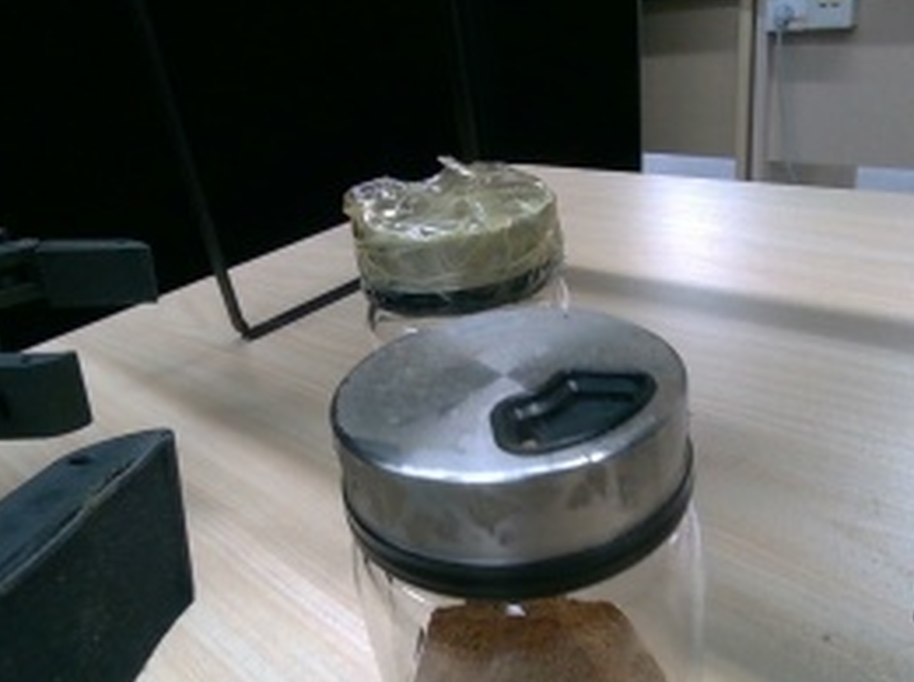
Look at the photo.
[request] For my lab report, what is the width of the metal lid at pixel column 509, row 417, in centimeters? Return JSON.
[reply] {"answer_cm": 4.8}
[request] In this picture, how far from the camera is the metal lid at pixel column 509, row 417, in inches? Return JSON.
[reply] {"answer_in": 4.2}
